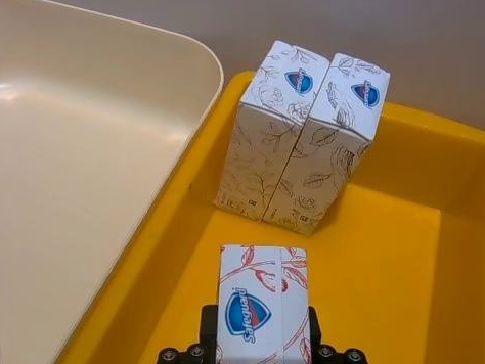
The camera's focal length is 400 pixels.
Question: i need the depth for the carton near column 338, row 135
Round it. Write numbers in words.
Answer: eight inches

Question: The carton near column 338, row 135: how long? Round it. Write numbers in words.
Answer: four inches

